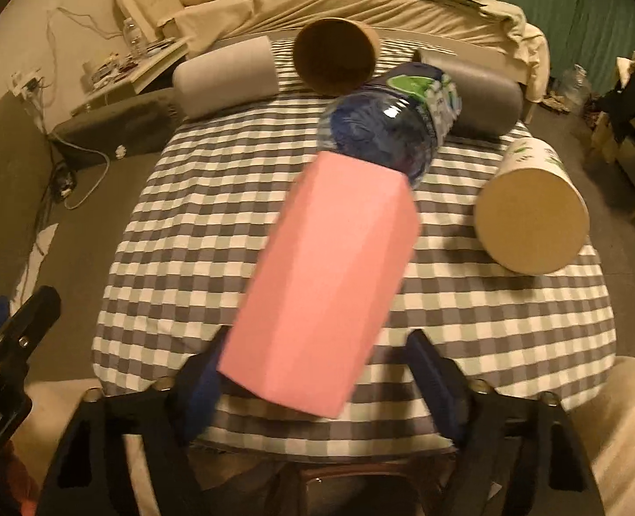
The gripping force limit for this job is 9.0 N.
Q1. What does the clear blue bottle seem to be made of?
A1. Transparent plastic

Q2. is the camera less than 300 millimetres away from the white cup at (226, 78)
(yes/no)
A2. Yes

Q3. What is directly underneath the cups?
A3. A checked cloth

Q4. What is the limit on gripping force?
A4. 9.0 N

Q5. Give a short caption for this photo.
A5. Gripper over a cluttered tabletop

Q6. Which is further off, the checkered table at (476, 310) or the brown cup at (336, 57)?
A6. The brown cup

